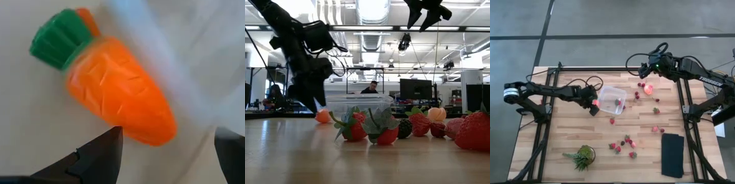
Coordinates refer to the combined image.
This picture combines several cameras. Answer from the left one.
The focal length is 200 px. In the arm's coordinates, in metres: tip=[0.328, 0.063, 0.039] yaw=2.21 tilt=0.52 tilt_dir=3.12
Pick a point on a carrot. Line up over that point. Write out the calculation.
Carrot: pixel (118, 85)
Spot straight below the gripper: (157, 132)
Error right in the picture ≈ -0.025 m
Error up in the picture ≈ 0.028 m
Picture right, in the arm's axes = (cos(yaw), sin(yaw)) = (cos(2.21), sin(2.21)) = (-0.597, 0.803)
Picture up, in the arm's axes = (-sin(yaw), cos(yaw)) = (-0.803, -0.597)
Move = error right × picture right + error up × picture up = -0.025 × (-0.597, 0.803) + 0.028 × (-0.803, -0.597) = (-0.008, -0.037) m
Target = tip + move = (0.328, 0.063) + (-0.008, -0.037) = (0.320, 0.026) m
Length of the move = √((-0.008)² + (-0.037)²) = 0.038 m
Lined up before the move (within 0.02 m)? 0.038 ≥ 0.02, so no
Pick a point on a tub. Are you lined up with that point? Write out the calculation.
Tub: pixel (243, 54)
Spot straight below the gripper: (157, 132)
Error right in the picture ≈ 0.116 m
Error up in the picture ≈ 0.073 m
Picture right, in the arm's axes = (cos(yaw), sin(yaw)) = (cos(2.21), sin(2.21)) = (-0.597, 0.803)
Picture up, in the arm's axes = (-sin(yaw), cos(yaw)) = (-0.803, -0.597)
Move = error right × picture right + error up × picture up = 0.116 × (-0.597, 0.803) + 0.073 × (-0.803, -0.597) = (-0.128, 0.050) m
Target = tip + move = (0.328, 0.063) + (-0.128, 0.050) = (0.200, 0.113) m
Length of the move = √((-0.128)² + 0.050²) = 0.137 m
Lined up (within 0.02 m)? 0.137 ≥ 0.02, so no
